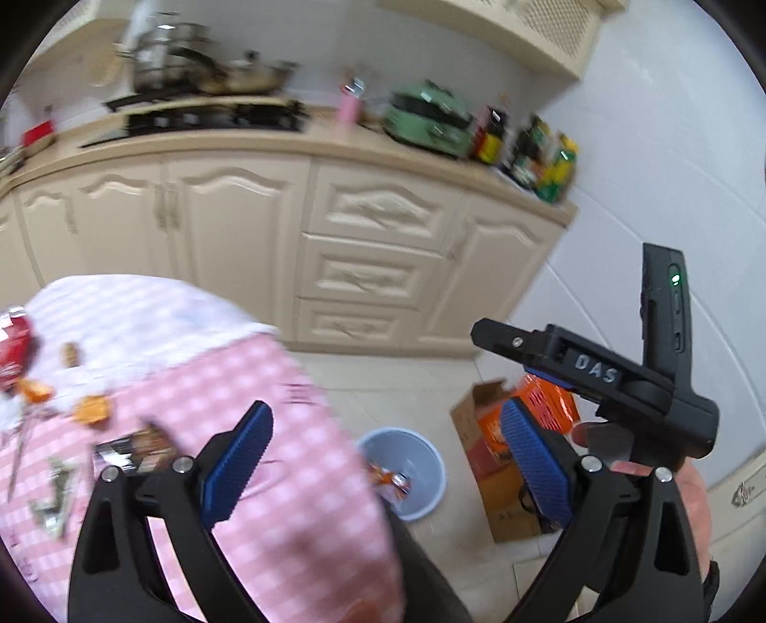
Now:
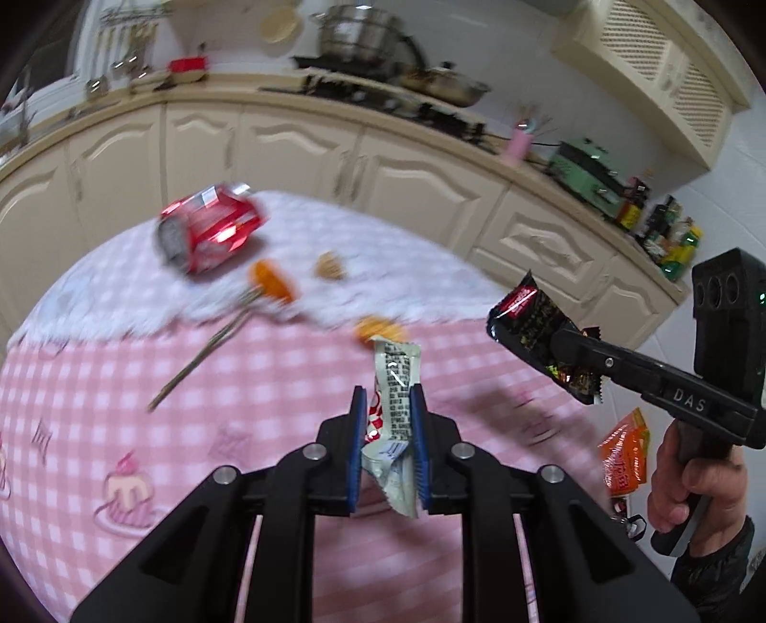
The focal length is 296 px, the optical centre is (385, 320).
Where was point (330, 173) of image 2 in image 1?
[150, 209]
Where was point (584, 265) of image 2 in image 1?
[435, 215]
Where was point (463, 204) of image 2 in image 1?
[277, 195]
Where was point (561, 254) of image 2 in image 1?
[401, 212]
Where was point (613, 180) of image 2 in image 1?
[452, 117]
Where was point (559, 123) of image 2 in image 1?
[395, 74]
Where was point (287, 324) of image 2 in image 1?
[48, 418]
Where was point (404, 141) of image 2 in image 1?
[202, 154]
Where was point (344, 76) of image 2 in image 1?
[148, 106]
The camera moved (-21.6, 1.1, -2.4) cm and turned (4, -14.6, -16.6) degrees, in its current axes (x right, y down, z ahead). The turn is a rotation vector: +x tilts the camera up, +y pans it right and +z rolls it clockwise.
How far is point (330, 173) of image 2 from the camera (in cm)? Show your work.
In image 1: (150, 209)
Lens distortion: too large to triangulate
Estimated depth ≈ 75.9 cm
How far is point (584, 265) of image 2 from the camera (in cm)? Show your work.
In image 1: (435, 215)
Lens distortion: too large to triangulate
Estimated depth ≈ 74.3 cm
